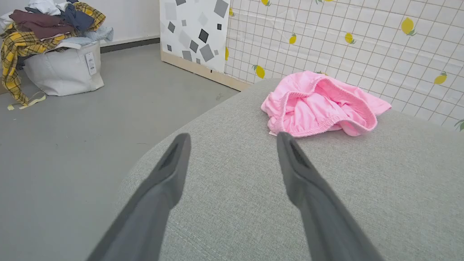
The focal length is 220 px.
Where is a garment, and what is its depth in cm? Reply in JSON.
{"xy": [320, 105], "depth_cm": 36.3}
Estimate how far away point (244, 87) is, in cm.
127.9
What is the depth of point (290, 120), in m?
0.353
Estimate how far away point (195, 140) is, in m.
0.346
